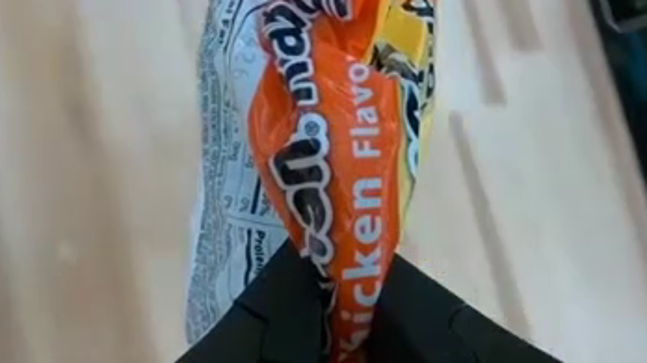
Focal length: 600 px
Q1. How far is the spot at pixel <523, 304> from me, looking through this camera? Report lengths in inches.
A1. Looks like 13.1 in.

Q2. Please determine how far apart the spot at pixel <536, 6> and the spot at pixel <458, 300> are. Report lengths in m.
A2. My estimate is 0.339 m.

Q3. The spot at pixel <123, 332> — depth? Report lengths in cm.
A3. 23.1 cm from the camera.

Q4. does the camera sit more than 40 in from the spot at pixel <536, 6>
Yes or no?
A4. No.

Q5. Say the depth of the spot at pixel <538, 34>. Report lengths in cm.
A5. Roughly 37.1 cm from the viewpoint.

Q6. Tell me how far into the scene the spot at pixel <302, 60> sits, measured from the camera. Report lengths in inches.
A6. That's 3.4 in.

